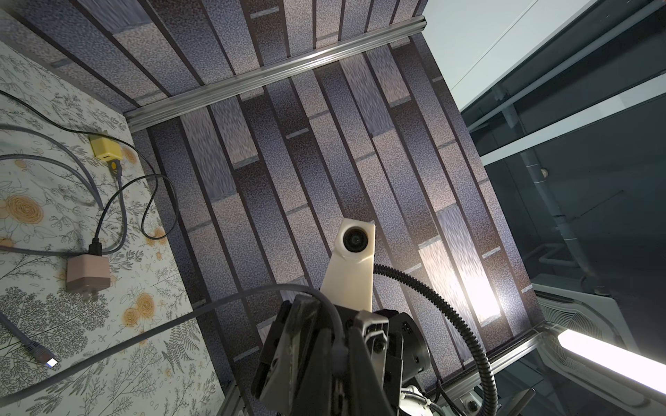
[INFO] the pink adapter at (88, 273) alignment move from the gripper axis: left: 34.7 centimeters, then down: 13.7 centimeters
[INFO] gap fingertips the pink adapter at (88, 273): 41.8 centimeters
